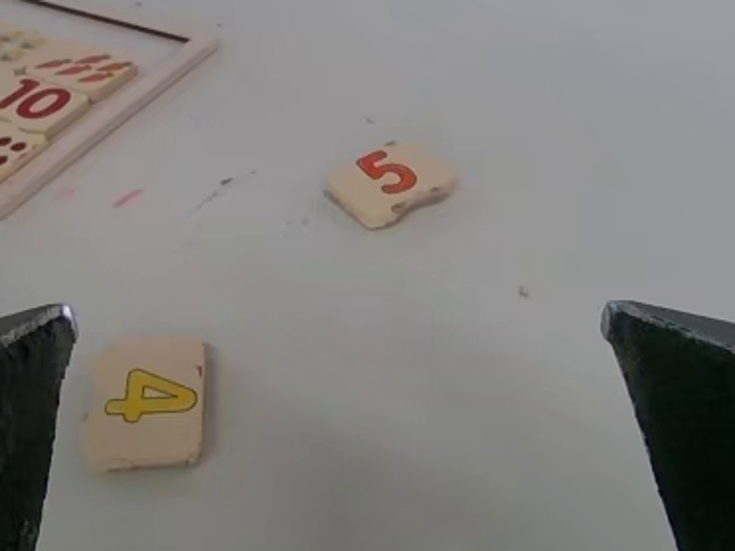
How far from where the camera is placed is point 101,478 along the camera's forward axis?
0.163m

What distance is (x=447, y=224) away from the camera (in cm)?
23.3

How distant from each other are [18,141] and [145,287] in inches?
3.23

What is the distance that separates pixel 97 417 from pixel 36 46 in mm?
188

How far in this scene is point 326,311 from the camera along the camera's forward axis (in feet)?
0.672

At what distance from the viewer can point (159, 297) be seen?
0.670 ft

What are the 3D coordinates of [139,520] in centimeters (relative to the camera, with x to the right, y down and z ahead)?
(-4.8, 5.1, 15.7)

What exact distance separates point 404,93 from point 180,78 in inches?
3.30

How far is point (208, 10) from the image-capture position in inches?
12.95

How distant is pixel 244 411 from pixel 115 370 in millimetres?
32

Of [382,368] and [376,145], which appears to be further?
[376,145]

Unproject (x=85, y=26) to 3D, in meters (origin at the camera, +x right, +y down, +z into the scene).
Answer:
(-0.118, -0.104, 0.312)

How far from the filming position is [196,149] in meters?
0.256

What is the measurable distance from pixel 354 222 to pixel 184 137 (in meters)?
0.072

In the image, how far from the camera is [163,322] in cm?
19.8

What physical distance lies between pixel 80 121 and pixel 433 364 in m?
0.154

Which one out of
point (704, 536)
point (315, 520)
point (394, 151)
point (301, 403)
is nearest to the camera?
point (704, 536)

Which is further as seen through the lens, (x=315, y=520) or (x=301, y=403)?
(x=301, y=403)

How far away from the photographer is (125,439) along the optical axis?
6.46 inches

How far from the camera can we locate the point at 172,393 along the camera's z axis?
173mm

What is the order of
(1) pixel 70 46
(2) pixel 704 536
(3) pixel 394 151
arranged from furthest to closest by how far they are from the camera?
(1) pixel 70 46, (3) pixel 394 151, (2) pixel 704 536

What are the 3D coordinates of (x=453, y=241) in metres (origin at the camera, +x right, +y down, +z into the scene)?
(0.024, -0.009, 0.228)

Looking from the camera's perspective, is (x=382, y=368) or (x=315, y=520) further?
(x=382, y=368)
